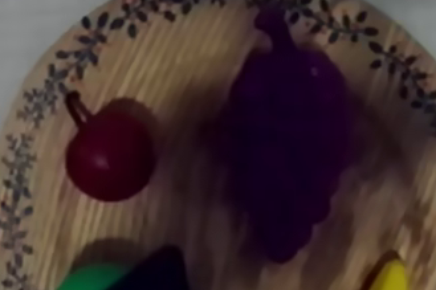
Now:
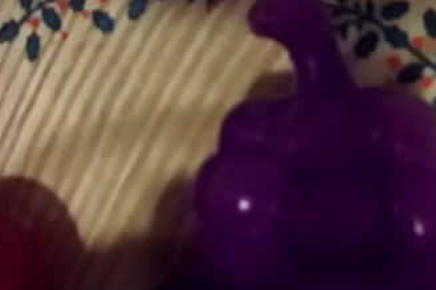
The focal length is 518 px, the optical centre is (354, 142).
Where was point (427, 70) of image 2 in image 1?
[323, 26]
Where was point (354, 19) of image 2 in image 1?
[288, 6]
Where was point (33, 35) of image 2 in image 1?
[131, 24]
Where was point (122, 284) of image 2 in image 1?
[182, 147]
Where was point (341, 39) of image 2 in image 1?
[283, 15]
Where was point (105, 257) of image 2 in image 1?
[173, 133]
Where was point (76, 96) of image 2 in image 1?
[157, 52]
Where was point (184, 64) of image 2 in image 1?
[211, 33]
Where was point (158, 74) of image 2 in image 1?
[198, 39]
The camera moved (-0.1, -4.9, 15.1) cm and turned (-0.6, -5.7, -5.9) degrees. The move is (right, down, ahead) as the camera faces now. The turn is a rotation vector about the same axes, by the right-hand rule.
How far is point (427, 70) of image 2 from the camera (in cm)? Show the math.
Same point in image 1: (323, 26)
Lens distortion: small
Corrected for the turn = (323, 26) rotated by (0.6, 5.7, 5.9) degrees = (387, 20)
Disparity in y = 20 - 70 = -50 px
Pixels from centre = 20 - 142 = -122 px
Depth = (focal length * move down - pixels from centre * move ahead) / disparity = (518 * (-4.9) - (-122) * 15.1) / (-50) = (-2538.2 - (-1842.2)) / (-50) = -696 / (-50) = 13.9 cm
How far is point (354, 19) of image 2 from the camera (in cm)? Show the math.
Same point in image 1: (288, 6)
Lens distortion: too large to triangulate
Depth: about 12.9 cm
